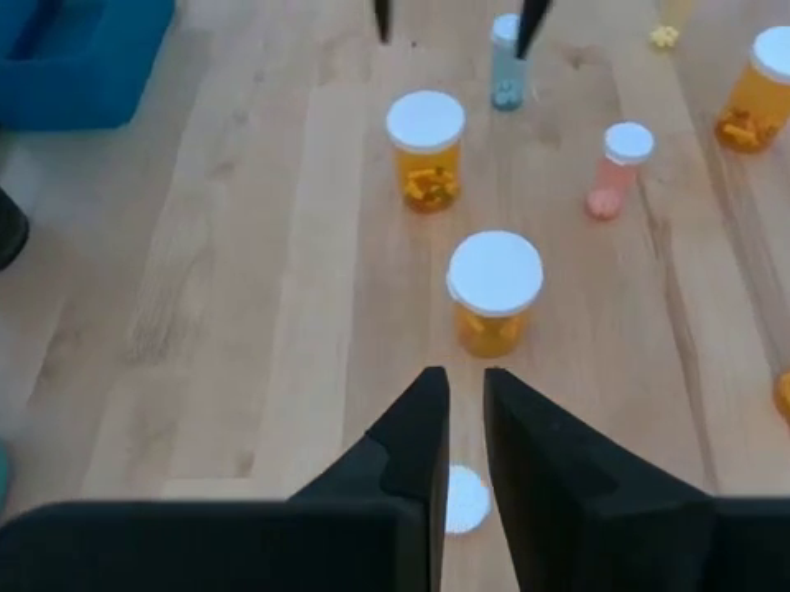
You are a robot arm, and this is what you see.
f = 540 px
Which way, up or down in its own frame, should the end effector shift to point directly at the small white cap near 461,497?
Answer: down
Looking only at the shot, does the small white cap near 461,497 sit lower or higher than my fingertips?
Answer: lower
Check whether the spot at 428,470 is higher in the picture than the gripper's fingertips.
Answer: no
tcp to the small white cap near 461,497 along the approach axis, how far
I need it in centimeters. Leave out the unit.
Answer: 7.6
